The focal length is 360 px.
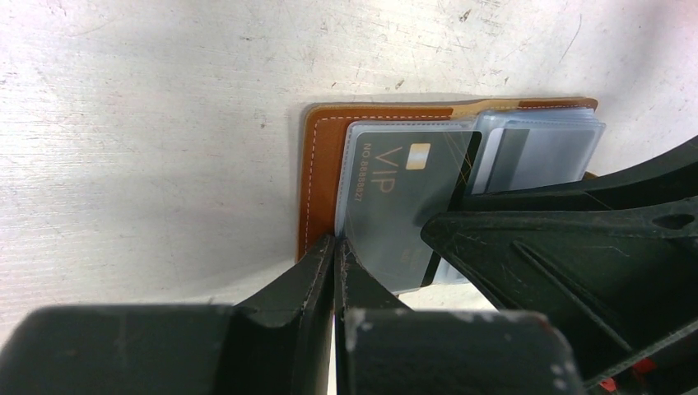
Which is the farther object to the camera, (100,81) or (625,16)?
(625,16)

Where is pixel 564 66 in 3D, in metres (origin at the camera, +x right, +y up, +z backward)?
(0.101, 0.063, -0.164)

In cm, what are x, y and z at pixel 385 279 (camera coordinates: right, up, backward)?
(1.9, -3.7, -17.1)

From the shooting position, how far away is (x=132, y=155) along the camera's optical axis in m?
0.104

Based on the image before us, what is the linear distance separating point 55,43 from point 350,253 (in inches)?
3.77

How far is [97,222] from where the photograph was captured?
0.109m

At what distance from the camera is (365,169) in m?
0.135

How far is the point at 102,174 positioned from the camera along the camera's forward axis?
0.103 m

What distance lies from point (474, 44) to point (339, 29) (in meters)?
0.058

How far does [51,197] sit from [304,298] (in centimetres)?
8.1

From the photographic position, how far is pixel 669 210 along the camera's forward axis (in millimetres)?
110

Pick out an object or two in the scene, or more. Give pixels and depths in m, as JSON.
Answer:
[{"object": "card holder", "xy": [317, 164], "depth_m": 0.129}]

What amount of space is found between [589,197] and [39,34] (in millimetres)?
184

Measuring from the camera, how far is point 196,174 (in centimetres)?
11.5

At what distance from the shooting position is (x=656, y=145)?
0.242 m

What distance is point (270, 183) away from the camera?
0.129m

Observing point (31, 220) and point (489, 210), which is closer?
point (31, 220)

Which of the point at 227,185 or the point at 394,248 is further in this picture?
the point at 394,248
